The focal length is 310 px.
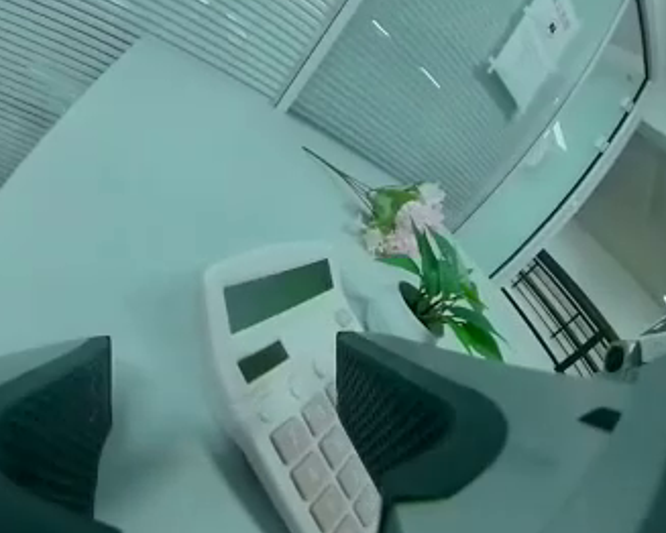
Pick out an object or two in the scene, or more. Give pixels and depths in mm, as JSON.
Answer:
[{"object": "calculator", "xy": [286, 375], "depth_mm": 144}]

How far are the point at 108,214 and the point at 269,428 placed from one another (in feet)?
0.47

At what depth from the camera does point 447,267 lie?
0.24 meters

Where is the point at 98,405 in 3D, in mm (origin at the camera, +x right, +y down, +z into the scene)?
(-61, 43, 69)

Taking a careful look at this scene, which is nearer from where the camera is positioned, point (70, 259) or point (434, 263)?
point (70, 259)

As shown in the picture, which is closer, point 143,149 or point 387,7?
point 143,149

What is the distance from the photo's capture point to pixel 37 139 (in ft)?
1.63

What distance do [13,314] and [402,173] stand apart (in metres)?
1.18

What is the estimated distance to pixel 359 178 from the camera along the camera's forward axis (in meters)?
0.72

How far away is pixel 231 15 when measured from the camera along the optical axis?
51.9 centimetres

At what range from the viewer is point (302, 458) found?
0.420ft

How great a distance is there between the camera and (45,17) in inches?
12.44

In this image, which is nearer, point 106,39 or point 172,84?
point 172,84

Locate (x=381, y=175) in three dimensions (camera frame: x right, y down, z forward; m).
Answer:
(0.160, -0.275, 0.963)

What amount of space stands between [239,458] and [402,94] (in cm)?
100.6

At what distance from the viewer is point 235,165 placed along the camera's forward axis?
1.026 feet

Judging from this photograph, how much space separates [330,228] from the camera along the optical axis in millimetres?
373

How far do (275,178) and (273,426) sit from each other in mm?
306
